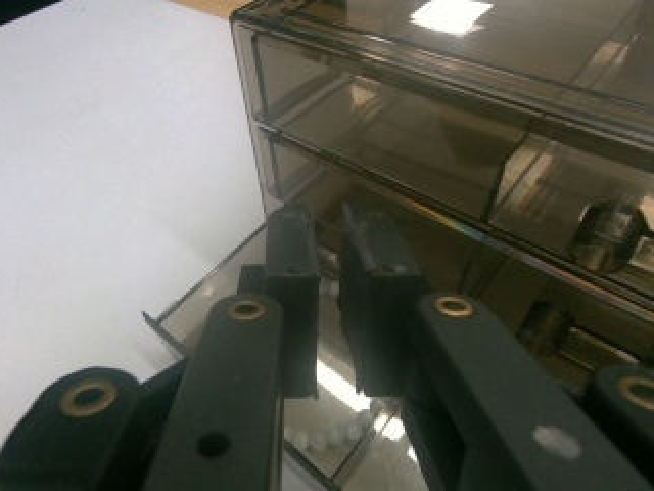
Q1. Say the depth of the surface at [13, 299]. Report lengths in centimetres. No need to be exact.
A1. 19 centimetres

Q2. Say the depth of the surface at [142, 86]. Report lengths in centimetres. No need to be exact.
A2. 30 centimetres

Q3. Say the depth of the surface at [242, 213]. Report lengths in centimetres. No need to be exact.
A3. 22 centimetres

Q4. Say the depth of the surface at [86, 50]. Report lengths in centimetres. No need to be exact.
A4. 34 centimetres

Q5. Say the depth of the surface at [246, 213]. Report lengths in centimetres. No need to be exact.
A5. 22 centimetres

Q6. Say the depth of the surface at [471, 158]. Report lengths in centimetres. No need to be exact.
A6. 10 centimetres

